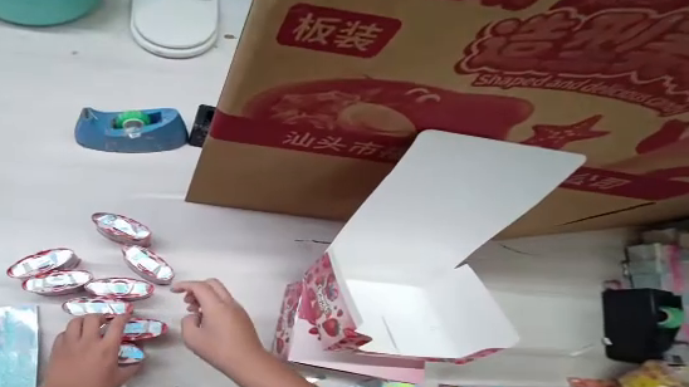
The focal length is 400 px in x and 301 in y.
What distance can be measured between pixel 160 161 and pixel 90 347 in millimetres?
418

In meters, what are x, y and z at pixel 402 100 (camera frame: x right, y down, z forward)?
(0.040, -0.100, 0.407)

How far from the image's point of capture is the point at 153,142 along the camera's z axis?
60.1 cm

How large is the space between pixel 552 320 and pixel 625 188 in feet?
1.256

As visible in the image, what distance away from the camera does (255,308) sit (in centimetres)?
60.7

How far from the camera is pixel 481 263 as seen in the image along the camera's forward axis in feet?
2.785

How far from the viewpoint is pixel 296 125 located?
42.6 cm

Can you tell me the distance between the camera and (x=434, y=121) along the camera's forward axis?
44.2 cm

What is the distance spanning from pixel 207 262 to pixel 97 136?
0.318m

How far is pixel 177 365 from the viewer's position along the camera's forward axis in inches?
18.82

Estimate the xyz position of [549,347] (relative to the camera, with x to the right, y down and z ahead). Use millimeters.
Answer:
(337, 363, 815)

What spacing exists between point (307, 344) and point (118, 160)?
0.480 meters

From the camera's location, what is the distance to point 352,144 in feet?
1.546

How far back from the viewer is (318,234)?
69.4 centimetres

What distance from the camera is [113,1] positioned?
2.408 feet

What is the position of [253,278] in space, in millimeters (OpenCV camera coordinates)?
(-138, 178, 625)

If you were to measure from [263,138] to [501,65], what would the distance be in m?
0.202
